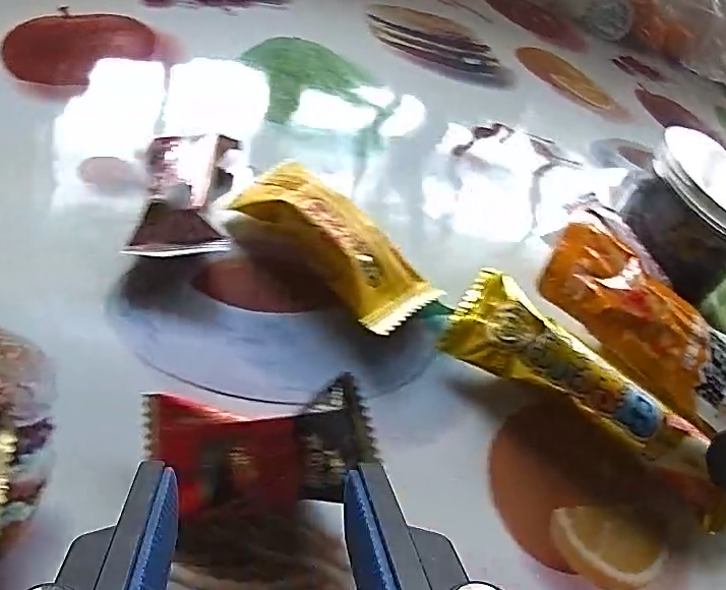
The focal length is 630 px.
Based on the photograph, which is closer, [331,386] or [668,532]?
[331,386]

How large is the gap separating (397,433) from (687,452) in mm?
108

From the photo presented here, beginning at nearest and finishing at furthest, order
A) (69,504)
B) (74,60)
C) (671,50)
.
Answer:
(69,504), (74,60), (671,50)

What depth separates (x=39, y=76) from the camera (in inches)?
10.07

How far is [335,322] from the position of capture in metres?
0.21

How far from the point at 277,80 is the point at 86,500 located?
22.7cm

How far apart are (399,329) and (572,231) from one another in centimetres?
8.5

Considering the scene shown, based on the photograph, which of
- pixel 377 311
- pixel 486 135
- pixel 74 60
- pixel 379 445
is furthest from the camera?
pixel 486 135

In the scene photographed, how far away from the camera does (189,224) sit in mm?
202

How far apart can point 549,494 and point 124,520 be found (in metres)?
0.15

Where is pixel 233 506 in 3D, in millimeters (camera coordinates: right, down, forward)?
(-32, 55, 153)

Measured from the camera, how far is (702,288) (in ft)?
0.92

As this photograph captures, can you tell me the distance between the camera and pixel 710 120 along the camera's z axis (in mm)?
488

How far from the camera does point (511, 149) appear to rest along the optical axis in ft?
1.07

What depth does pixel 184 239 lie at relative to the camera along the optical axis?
20.2cm

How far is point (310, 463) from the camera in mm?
153

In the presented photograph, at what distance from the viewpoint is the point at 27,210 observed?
0.20m

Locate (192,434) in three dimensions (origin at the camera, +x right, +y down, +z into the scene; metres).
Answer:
(-0.044, 0.037, 0.157)

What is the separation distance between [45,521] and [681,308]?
24.2cm

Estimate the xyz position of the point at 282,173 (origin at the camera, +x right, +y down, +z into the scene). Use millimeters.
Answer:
(-30, -47, 238)

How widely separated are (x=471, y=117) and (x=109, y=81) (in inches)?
7.50

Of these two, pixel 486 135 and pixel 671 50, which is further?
pixel 671 50

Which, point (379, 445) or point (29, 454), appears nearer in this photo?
point (29, 454)
